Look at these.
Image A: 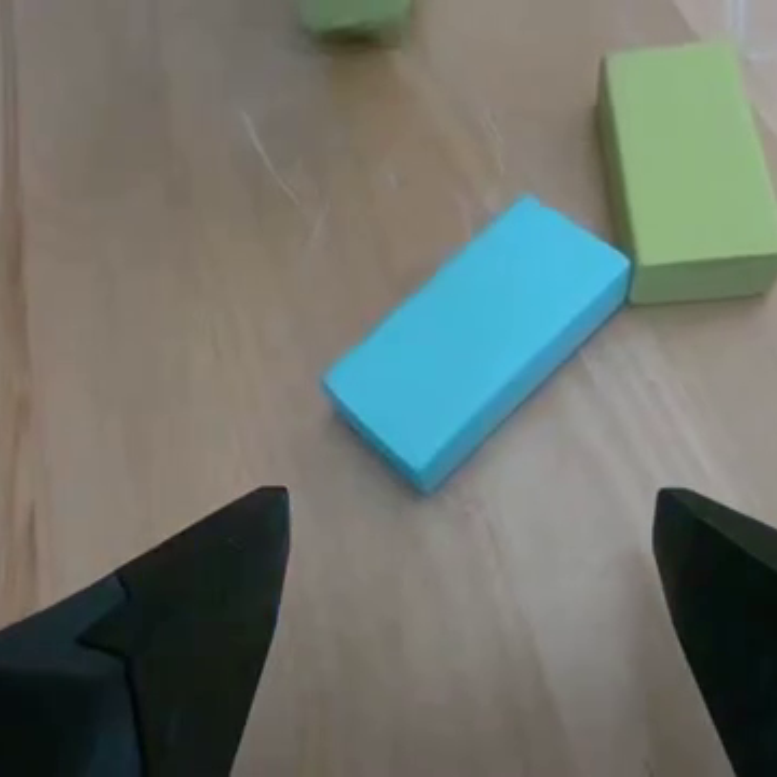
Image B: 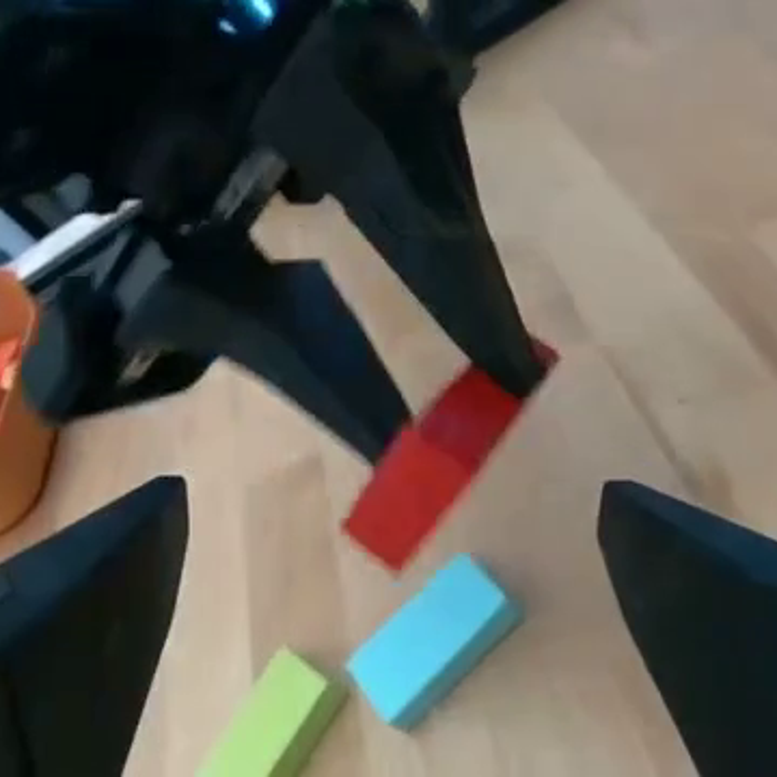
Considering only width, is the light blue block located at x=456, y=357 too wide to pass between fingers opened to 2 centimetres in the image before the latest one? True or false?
True
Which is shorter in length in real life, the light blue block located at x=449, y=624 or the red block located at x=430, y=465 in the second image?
red block
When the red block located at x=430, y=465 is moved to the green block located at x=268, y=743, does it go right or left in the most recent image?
left
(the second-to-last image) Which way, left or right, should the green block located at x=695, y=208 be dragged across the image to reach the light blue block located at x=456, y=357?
left
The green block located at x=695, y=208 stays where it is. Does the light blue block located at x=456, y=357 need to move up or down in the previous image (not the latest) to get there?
up
